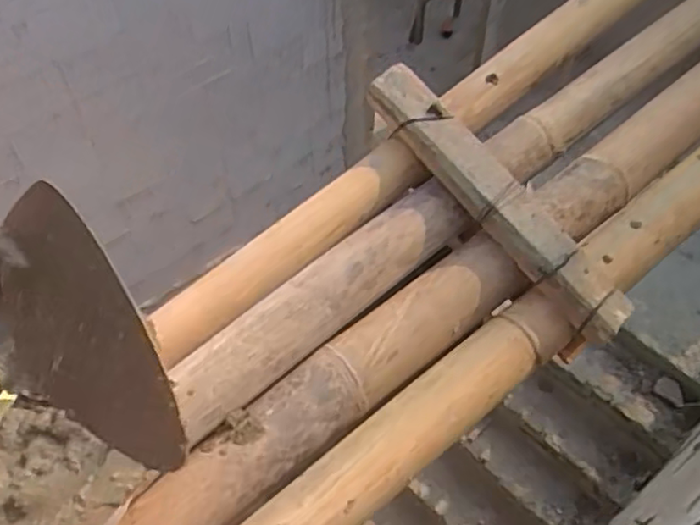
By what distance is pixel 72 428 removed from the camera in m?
0.462

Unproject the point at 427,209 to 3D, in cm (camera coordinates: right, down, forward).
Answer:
(9.1, -6.2, 77.4)

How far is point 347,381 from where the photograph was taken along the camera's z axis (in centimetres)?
68.5

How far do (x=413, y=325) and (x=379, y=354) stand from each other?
2.08 inches

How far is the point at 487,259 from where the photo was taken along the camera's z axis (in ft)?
2.496

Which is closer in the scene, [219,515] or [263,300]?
[219,515]

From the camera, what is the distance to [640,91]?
3.025 ft

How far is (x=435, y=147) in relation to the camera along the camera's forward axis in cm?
77.1

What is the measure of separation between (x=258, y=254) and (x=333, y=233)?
0.094 m

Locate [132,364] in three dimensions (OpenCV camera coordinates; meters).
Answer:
(-0.077, 0.036, 0.233)

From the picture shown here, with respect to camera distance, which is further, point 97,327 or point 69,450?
point 69,450

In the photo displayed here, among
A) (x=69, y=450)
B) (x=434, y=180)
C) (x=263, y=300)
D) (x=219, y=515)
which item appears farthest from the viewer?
(x=434, y=180)

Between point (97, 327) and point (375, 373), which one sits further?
point (375, 373)

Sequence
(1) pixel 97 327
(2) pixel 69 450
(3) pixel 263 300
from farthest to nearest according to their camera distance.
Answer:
(3) pixel 263 300 > (2) pixel 69 450 > (1) pixel 97 327

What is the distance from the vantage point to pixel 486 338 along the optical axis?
729mm

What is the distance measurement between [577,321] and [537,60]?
0.368 metres

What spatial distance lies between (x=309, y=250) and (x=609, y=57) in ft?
1.715

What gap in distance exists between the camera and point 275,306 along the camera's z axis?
2.317ft

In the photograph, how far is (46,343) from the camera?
10.74 inches

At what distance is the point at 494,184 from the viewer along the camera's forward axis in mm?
762

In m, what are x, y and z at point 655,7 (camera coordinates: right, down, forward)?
(0.456, -0.382, 0.982)

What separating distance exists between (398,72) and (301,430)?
1.438 ft

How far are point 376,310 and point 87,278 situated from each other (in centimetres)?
51.1
